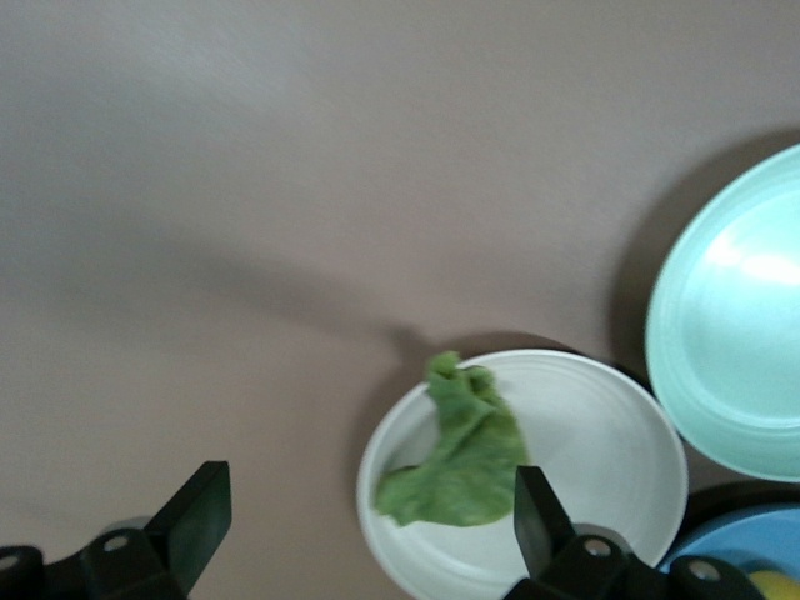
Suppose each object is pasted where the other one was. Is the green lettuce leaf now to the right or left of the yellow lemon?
right
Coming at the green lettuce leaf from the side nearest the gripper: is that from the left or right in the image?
left
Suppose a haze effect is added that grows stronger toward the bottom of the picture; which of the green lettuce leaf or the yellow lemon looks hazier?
the yellow lemon
